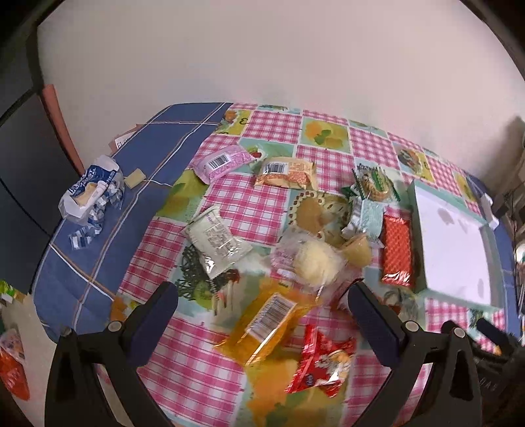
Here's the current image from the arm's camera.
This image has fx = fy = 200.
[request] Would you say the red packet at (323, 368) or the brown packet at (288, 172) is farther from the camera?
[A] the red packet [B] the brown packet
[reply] B
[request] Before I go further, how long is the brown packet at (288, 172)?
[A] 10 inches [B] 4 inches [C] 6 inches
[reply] B
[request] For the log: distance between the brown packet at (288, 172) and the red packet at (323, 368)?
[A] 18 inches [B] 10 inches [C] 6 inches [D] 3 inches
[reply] B
